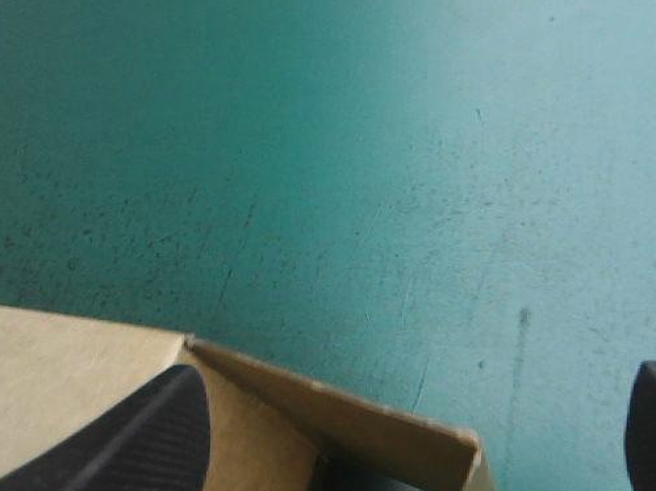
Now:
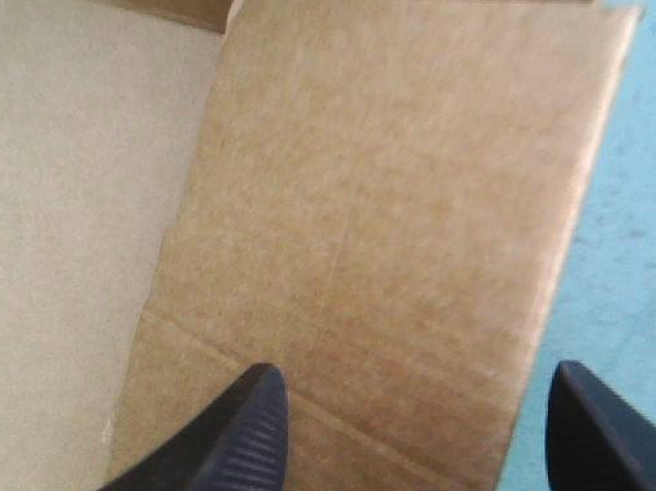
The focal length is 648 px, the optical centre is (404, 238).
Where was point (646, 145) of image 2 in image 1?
[484, 160]
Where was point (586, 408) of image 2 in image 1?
on the gripper
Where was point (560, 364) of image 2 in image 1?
on the gripper
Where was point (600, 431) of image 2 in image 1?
on the gripper
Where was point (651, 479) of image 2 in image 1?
on the gripper
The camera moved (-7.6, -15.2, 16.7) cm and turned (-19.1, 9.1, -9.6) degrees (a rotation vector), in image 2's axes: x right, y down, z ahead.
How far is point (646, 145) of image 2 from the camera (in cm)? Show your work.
Match in image 1: (484, 160)
Lens distortion: small
Corrected for the turn = (484, 160) rotated by (19.1, -9.1, 9.6) degrees = (415, -67)
Parallax in x = 415 − 646 = -231 px
Pixels from centre = 415 − 404 = 11 px
Depth = (focal length × move right − pixels from centre × move ahead) ÷ parallax = (648 × (-7.6) − 11 × 16.7) ÷ (-231) = (-4924.8 − 183.7) ÷ (-231) = -5108.5 ÷ (-231) = 22.1 cm
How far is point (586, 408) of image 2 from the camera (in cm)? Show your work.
Match in image 1: it moves with the camera, so can't triangulate
Estimated depth ≈ 9.8 cm
